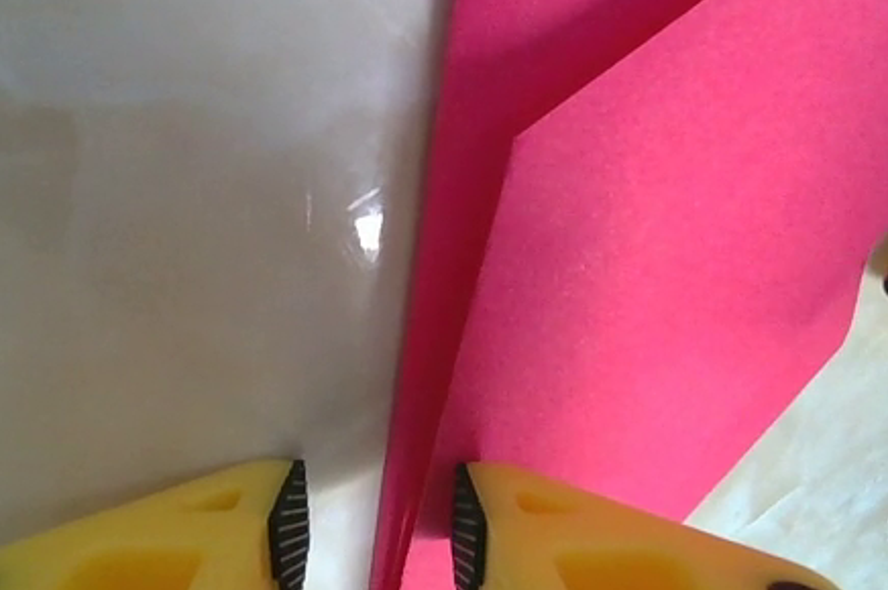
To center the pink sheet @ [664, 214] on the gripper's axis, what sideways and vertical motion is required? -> 3.7 cm right and 2.5 cm up
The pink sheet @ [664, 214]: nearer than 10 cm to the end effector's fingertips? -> yes
